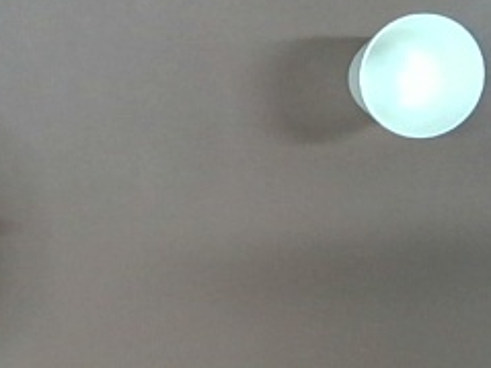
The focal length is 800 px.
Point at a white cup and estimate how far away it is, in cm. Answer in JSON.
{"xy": [418, 72], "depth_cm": 49.7}
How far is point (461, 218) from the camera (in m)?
0.588
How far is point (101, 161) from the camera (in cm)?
59.5
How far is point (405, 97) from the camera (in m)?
0.498
